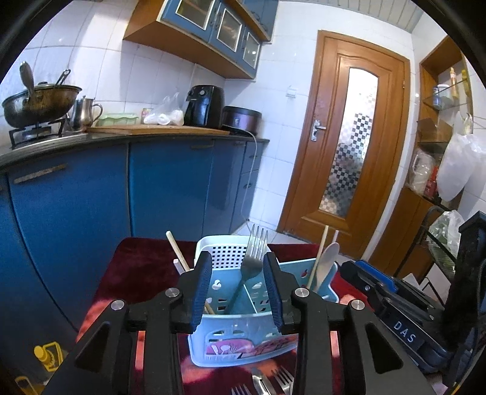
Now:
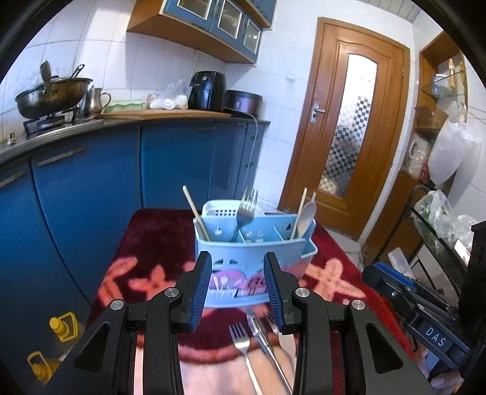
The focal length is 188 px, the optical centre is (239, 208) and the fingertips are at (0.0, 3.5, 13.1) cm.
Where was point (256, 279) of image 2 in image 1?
[264, 344]
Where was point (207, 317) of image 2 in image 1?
[205, 379]
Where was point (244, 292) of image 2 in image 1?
[250, 353]
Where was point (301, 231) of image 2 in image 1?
[320, 277]
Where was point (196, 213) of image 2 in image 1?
[184, 262]
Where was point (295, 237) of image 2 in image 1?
[313, 285]
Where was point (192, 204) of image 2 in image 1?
[179, 253]
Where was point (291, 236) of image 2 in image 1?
[308, 284]
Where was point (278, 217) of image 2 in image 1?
[293, 263]
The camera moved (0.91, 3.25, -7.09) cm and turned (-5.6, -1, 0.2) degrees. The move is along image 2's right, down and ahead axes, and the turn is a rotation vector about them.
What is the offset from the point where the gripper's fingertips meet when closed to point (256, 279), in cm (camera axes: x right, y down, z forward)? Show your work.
Match in image 1: (264, 344)
Lens distortion: too large to triangulate
Estimated depth ≈ 25.4 cm
Right of the camera ≈ 2.4 cm
Down from the camera ≈ 10.1 cm
Offset = (right, down, depth) − fingertips = (2.4, 10.1, 25.4) − (0.0, 3.5, 13.1) = (2.4, 6.6, 12.3) cm
If I closed now, would that point be between the fingertips? no
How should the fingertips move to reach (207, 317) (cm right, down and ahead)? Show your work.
Match in image 1: (205, 379)
Lens distortion: too large to triangulate
Estimated depth ≈ 25.1 cm
Right of the camera ≈ -5.0 cm
Down from the camera ≈ 16.8 cm
Offset = (right, down, depth) − fingertips = (-5.0, 16.8, 25.1) − (0.0, 3.5, 13.1) = (-5.0, 13.3, 12.0) cm
If I closed now, would that point be between the fingertips? no
